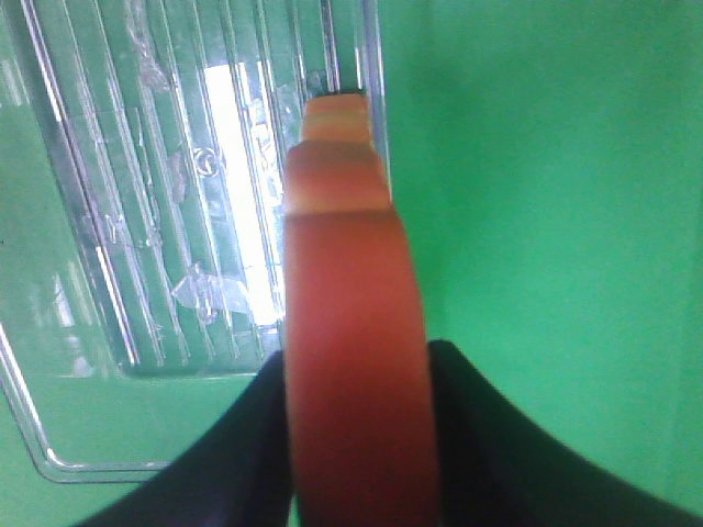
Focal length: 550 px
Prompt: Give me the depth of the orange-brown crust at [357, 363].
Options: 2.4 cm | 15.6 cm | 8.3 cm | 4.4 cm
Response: 8.3 cm

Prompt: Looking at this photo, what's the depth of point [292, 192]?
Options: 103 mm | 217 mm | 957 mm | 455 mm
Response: 103 mm

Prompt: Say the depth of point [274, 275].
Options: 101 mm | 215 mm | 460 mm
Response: 215 mm

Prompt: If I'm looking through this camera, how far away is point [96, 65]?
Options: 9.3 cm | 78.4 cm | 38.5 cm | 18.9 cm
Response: 18.9 cm

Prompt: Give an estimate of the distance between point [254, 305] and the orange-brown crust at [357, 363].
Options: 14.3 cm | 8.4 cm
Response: 14.3 cm

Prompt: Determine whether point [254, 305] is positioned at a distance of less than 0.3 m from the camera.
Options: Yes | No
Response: Yes

